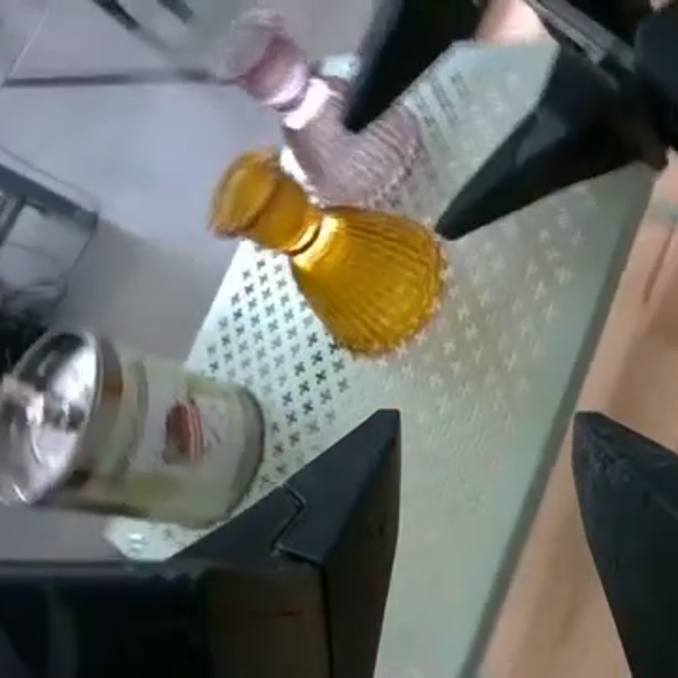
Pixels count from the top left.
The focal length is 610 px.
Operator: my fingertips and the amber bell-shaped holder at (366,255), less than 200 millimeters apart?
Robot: Yes
